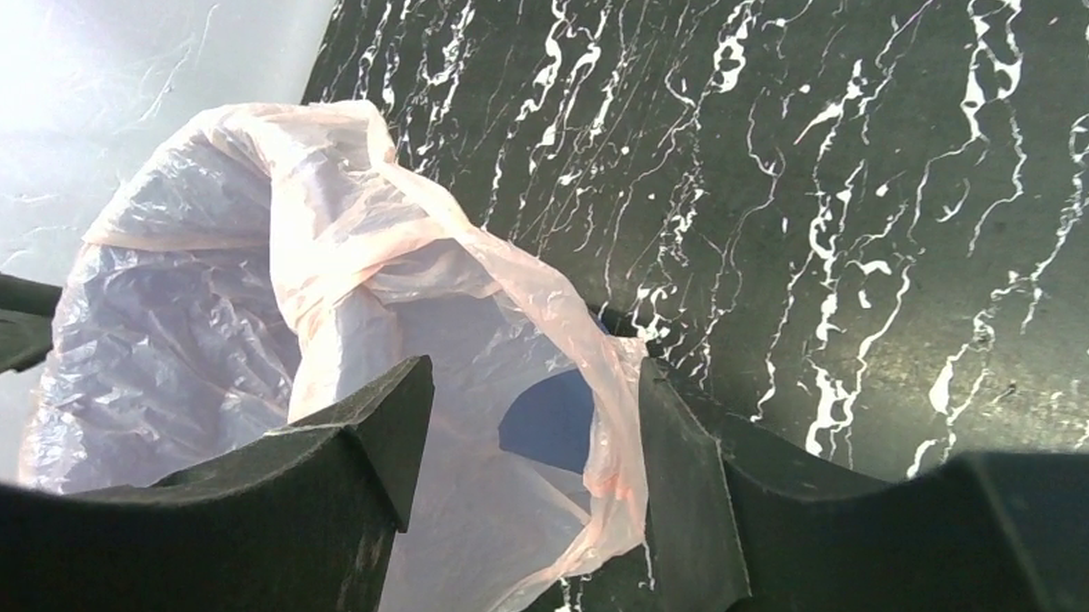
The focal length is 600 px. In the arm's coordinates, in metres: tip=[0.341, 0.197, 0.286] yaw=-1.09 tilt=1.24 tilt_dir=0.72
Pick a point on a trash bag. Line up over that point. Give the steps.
Trash bag: pixel (286, 265)
Where the gripper would land: (795, 432)
Error right in the image ≈ -0.083 m
Error up in the image ≈ 0.039 m
Image right, in the arm's axes = (cos(yaw), sin(yaw)) = (cos(-1.09), sin(-1.09)) = (0.462, -0.887)
Image up, in the arm's axes = (-sin(yaw), cos(yaw)) = (0.887, 0.462)
Move = error right * image right + error up * image up = -0.083 * (0.462, -0.887) + 0.039 * (0.887, 0.462) = (-0.004, 0.092) m
New position = tip + move = (0.341, 0.197) + (-0.004, 0.092) = (0.337, 0.289) m
Distance to move = sqrt((-0.004)^2 + 0.092^2) = 0.092 m
Lined up before the move (within 0.02 m)? 0.092 >= 0.02, so no
